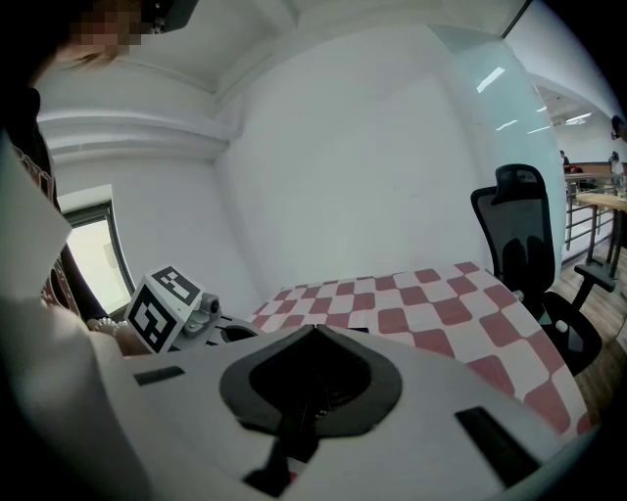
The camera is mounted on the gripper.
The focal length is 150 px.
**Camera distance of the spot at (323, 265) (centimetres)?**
125.0

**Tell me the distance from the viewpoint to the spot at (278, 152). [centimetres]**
106.4

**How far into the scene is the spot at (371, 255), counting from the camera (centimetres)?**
107.0

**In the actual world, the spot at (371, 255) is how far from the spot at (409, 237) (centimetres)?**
30.1

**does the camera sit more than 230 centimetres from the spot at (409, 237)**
nope

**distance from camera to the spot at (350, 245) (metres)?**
1.106

